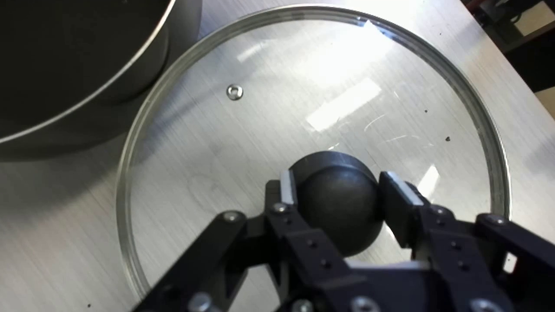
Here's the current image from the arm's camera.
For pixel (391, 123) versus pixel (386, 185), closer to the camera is pixel (386, 185).
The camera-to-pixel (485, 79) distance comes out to 29.4 centimeters.
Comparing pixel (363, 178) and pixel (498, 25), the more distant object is pixel (498, 25).
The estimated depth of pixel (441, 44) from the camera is 29.3 centimeters.
